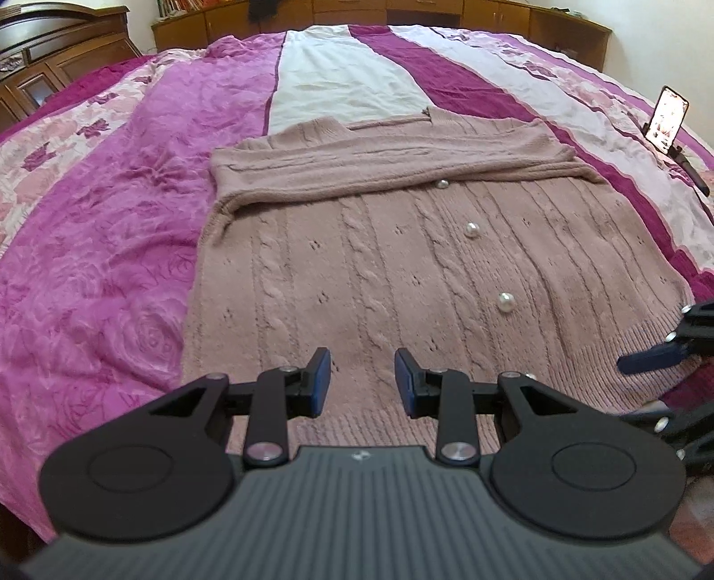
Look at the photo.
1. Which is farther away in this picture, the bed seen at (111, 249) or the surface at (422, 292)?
The bed seen at (111, 249) sits farther back.
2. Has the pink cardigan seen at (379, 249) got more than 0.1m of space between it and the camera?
yes
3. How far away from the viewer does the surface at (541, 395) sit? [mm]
80mm, roughly.
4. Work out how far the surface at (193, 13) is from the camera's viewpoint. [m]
I'd say 1.570m.
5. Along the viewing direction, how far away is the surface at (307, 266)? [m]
0.248m or so.
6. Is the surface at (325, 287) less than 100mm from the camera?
no
